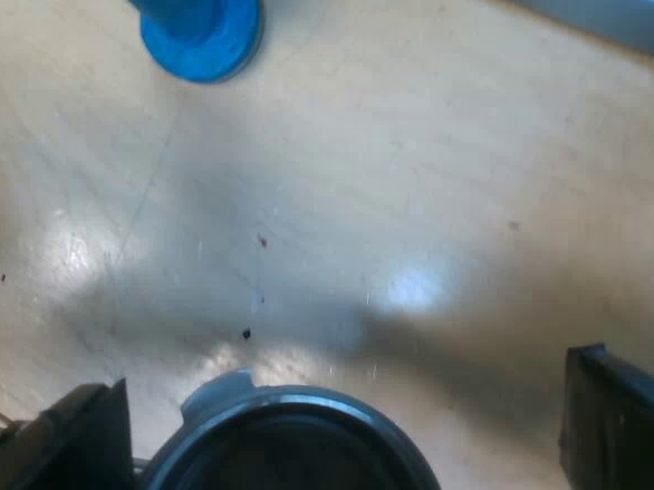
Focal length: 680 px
> What's the range from the camera to the spot at pixel (555,32)? [inches]
10.3
> For this image, determine the depth of the spot at pixel (415,316). [inches]
10.6
> what is distance of the spot at pixel (409,282) to the camera
[inches]
10.7
> The spot at pixel (157,314) or the spot at pixel (650,200): which one is farther away from the camera?
spot at pixel (157,314)
> What distance is the spot at pixel (365,60) from the camera at? [inches]
10.9
